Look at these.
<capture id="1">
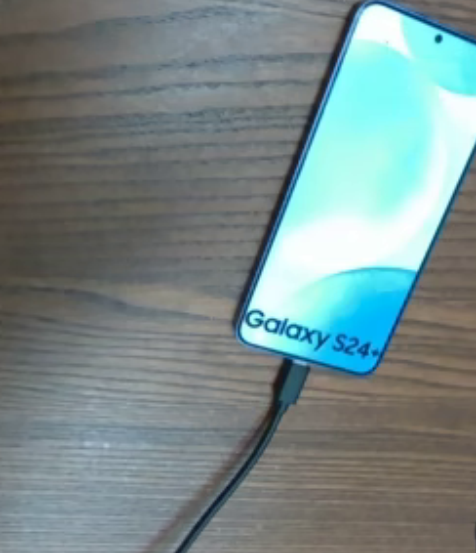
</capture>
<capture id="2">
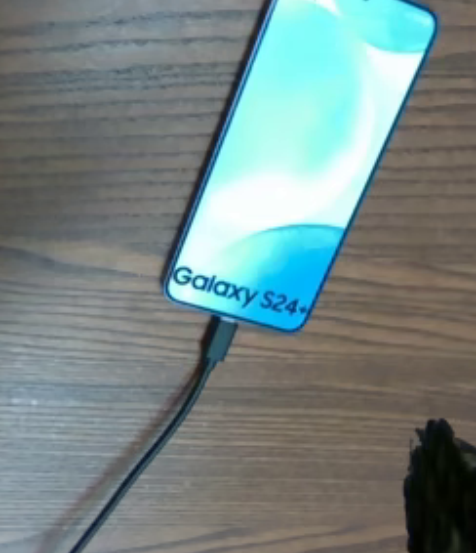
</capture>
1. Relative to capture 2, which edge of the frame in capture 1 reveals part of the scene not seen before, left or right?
Left
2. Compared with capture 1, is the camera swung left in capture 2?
No
